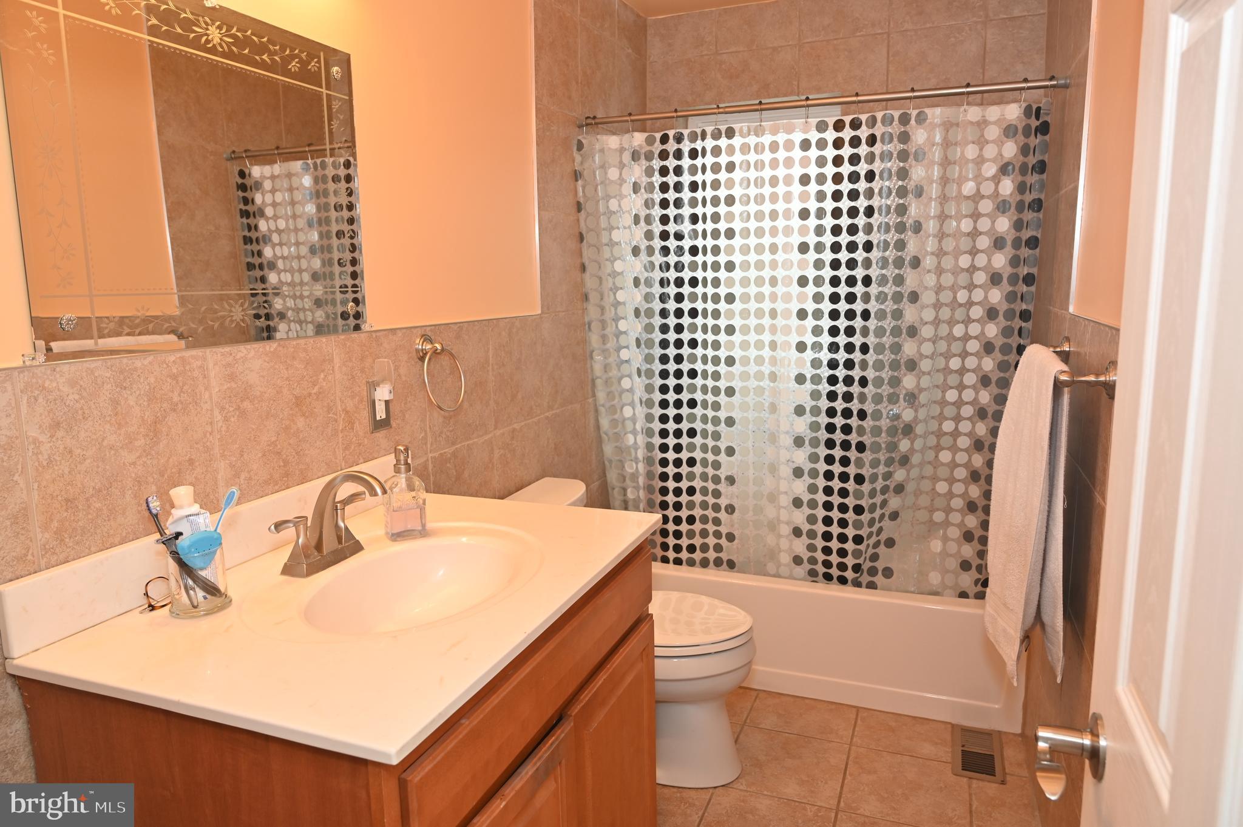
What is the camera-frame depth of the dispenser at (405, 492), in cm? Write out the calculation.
Opposite edges: (405, 445), (405, 539)
Real span across the line of sight ≈ 18.5 cm
Span in the image = 539 − 445 = 94 px
Focal length ≈ 830 px
Depth = focal length × real span / span in the image = 830 × 18.5 / 94 = 163.4 cm
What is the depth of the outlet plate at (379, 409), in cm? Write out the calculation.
Opposite edges: (376, 379), (377, 431)
Real span across the line of sight ≈ 11.6 cm
Span in the image = √((377 − 376)² + (431 − 379)²) = 52 px
Depth = focal length × real span / span in the image = 830 × 11.6 / 52 = 185.2 cm
